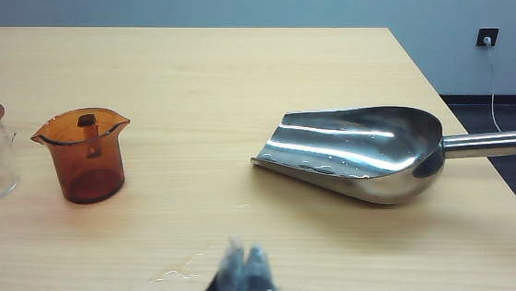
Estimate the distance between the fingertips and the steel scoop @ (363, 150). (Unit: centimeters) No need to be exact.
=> about 32 cm
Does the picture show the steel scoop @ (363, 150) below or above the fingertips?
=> above
